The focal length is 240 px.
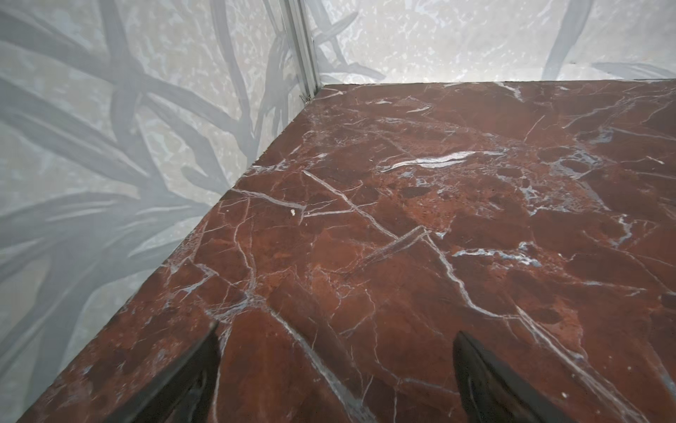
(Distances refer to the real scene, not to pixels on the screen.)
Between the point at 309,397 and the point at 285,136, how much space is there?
0.972 ft

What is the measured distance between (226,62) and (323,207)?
0.804 feet

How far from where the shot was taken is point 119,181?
0.24 metres

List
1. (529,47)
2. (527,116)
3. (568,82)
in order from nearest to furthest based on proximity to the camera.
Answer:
(527,116) → (568,82) → (529,47)

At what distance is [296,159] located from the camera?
11.85 inches

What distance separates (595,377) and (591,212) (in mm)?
119

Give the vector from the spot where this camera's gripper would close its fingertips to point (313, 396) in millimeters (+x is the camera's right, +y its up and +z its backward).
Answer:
(-13, -50, -44)

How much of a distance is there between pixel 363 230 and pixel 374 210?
2.3 cm

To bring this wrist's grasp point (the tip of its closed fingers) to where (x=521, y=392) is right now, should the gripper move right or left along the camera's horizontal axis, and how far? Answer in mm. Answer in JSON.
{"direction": "right", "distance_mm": 50}

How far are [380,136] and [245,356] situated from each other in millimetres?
259

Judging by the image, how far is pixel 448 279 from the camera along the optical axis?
16.9 centimetres

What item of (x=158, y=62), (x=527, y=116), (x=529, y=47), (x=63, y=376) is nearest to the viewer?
(x=63, y=376)

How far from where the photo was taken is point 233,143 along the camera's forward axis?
356mm

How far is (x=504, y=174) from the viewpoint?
22.5cm

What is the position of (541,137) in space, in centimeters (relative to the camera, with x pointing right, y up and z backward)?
(21.6, 7.2, -25.0)

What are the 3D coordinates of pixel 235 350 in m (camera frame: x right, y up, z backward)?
(-0.070, -0.089, -0.163)

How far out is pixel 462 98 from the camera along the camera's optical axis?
1.077ft

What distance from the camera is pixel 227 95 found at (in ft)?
1.09

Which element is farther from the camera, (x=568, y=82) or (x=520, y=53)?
(x=520, y=53)

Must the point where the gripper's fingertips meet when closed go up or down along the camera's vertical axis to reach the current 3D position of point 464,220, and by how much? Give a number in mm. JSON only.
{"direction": "up", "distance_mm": 43}

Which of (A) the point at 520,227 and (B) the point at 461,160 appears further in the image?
(B) the point at 461,160

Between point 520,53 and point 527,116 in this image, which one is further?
point 520,53

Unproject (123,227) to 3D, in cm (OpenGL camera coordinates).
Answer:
(-22.5, -1.7, -25.0)

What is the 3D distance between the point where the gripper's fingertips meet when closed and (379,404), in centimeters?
6.6

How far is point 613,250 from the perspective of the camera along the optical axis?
162 millimetres

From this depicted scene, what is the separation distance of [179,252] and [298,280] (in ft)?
0.43

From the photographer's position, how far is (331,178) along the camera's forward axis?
265 mm
